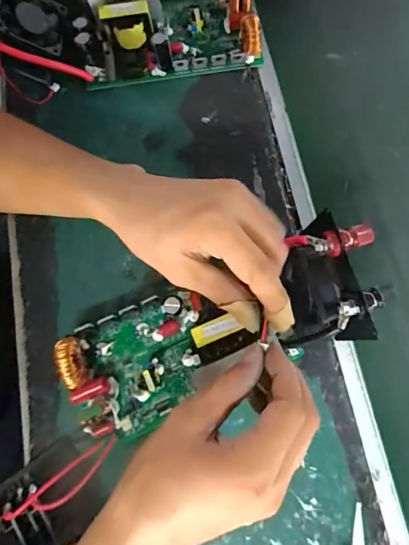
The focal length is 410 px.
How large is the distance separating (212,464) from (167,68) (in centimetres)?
36.3

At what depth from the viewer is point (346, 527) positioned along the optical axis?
13.15 inches

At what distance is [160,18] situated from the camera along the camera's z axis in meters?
0.414

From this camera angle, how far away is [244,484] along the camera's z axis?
0.681ft

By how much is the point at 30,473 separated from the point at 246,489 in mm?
223

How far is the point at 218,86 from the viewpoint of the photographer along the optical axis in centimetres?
41.4

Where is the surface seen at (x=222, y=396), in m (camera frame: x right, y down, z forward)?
(0.011, 0.070, 0.244)

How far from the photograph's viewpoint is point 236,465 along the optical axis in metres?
0.212

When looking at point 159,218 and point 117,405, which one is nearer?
point 159,218

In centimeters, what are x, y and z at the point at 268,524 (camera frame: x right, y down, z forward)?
(5.1, 19.4, 34.1)

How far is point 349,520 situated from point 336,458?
43mm

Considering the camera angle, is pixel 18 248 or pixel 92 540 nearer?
pixel 92 540

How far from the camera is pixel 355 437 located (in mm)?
348

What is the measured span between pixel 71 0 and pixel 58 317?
0.327m

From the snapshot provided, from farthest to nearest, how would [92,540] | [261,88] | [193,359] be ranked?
[261,88] → [193,359] → [92,540]

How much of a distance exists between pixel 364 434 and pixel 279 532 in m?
0.100

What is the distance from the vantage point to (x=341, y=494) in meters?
0.340

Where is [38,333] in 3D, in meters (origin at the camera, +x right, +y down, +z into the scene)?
(-0.147, 0.052, 0.381)

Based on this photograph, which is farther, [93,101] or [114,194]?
[93,101]

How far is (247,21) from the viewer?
1.230ft

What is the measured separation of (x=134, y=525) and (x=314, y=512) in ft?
0.585

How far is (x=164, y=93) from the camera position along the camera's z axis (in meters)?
0.415

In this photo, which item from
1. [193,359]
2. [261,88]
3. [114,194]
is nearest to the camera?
[114,194]
